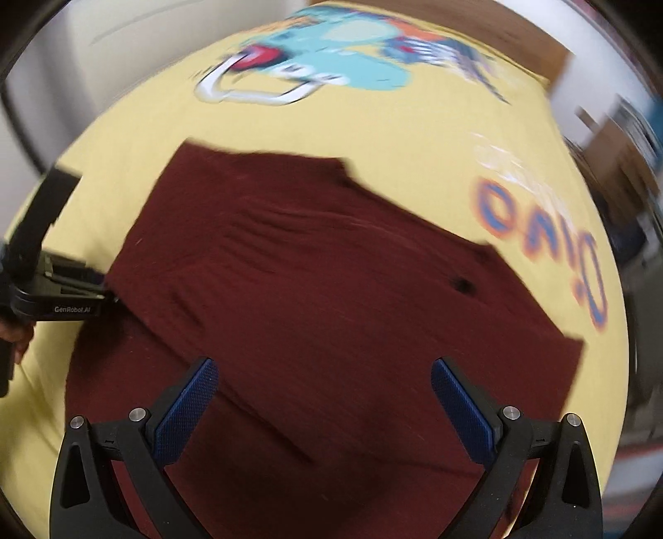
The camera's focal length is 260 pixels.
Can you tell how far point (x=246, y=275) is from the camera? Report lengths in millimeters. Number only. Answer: 186
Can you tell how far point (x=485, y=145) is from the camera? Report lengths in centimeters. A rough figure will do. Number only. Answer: 34
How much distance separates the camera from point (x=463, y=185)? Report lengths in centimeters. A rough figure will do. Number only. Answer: 27
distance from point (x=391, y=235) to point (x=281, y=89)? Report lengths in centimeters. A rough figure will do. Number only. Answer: 33
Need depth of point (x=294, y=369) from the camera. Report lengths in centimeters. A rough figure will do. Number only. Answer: 16
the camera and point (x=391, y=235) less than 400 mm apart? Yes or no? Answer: yes
